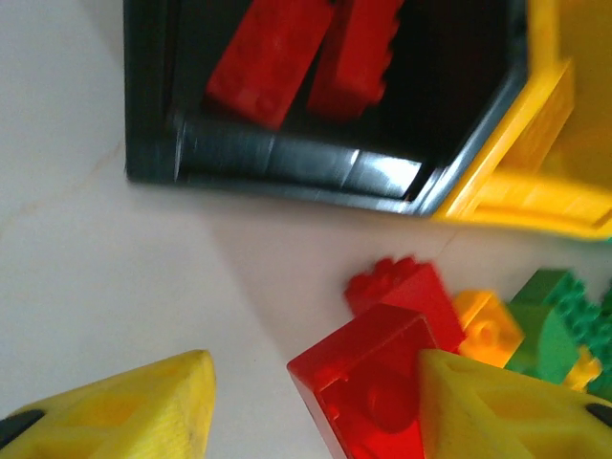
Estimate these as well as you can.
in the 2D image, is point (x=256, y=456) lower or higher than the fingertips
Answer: Lower.
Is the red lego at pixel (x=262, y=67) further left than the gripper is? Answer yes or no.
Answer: Yes.
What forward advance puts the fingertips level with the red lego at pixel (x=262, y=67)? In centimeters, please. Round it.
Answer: 9 centimeters.
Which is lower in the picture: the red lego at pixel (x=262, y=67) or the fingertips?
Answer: The fingertips.
